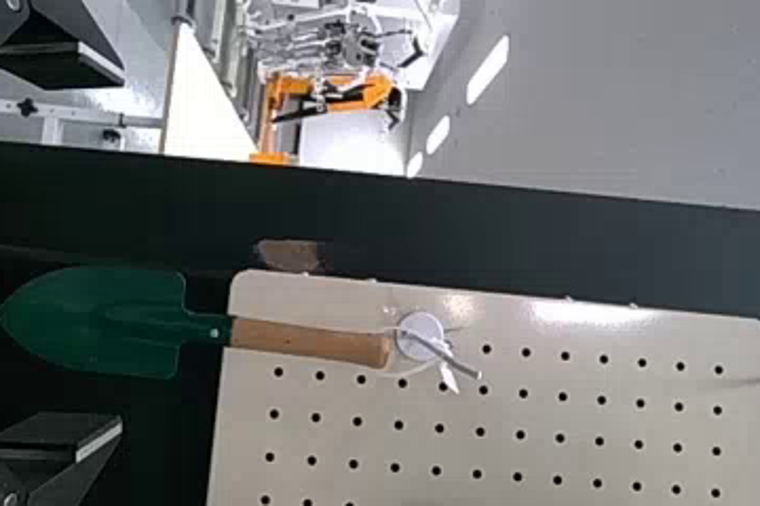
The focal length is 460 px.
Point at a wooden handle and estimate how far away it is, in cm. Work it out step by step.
Location: (262, 336)
Opposite edges: (232, 330), (389, 352)
Size in the image = sqrt((389 - 232)^2 + (352 - 330)^2) = 159 px
True size ≈ 9.1 cm
Distance from the camera = focal length * true size / size in the image = 460 * 9.1 / 159 = 26.3 cm
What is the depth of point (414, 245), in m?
0.385
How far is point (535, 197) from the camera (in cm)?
39.1
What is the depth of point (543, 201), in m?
0.391
